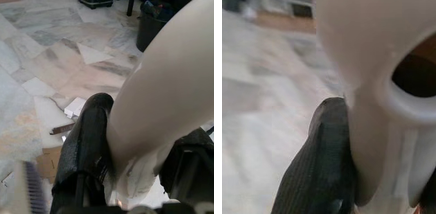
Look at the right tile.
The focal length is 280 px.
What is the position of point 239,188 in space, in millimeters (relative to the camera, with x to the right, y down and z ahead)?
(-279, 257, 947)

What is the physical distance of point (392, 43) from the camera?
5.3 cm

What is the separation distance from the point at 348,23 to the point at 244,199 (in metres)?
0.96

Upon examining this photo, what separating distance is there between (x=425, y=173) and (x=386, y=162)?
0.034 ft

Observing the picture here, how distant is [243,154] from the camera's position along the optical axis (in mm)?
1038

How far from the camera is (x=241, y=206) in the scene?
911 mm

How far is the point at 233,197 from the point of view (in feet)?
3.04

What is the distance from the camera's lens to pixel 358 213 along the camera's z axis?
0.270 feet

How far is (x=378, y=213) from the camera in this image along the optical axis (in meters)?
0.08

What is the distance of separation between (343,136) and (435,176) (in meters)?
0.03

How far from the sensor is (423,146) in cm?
5.6

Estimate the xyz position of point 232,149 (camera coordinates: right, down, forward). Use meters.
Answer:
(-0.333, 0.147, 1.046)

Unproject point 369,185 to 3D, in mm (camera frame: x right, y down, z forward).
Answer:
(10, 19, 68)

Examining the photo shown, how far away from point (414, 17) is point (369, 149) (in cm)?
2.8

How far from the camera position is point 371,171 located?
6.4cm

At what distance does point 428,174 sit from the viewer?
0.06 meters
